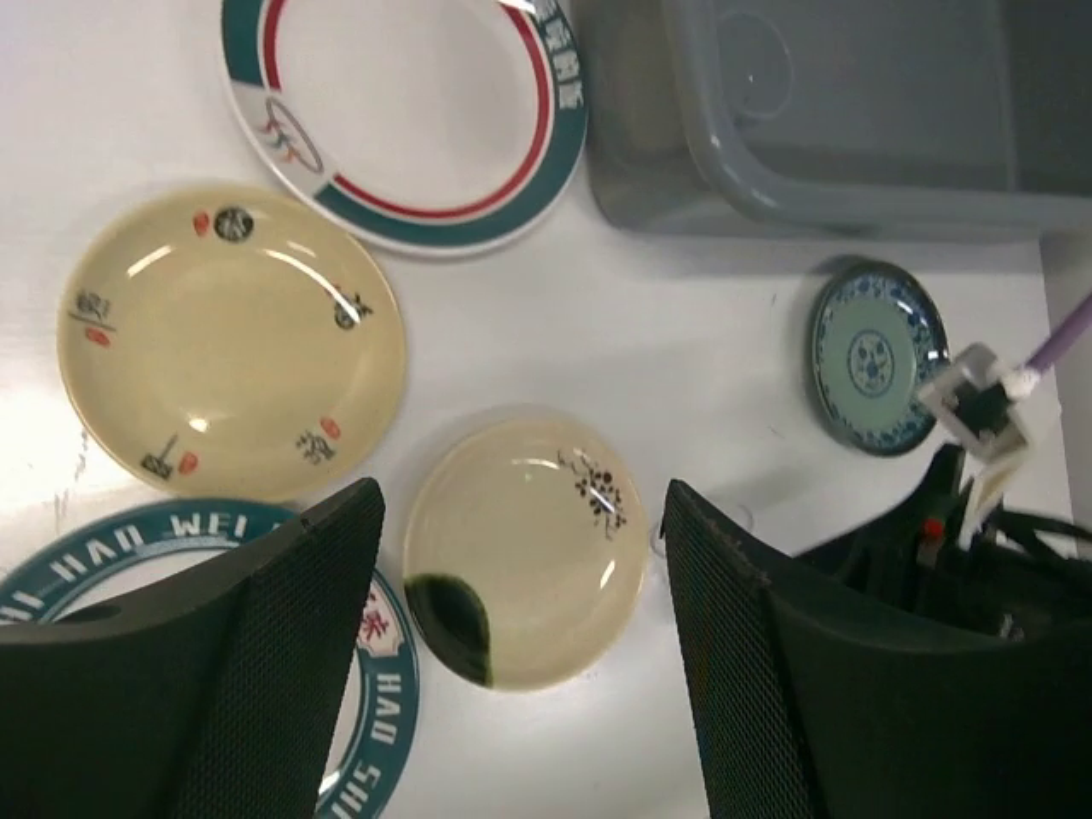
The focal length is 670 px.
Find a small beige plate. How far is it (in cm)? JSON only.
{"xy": [232, 342], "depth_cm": 32.5}
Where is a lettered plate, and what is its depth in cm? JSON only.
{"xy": [422, 120], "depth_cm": 36.9}
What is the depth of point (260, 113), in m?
0.325
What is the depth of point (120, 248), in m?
0.298
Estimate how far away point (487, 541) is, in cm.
37.9
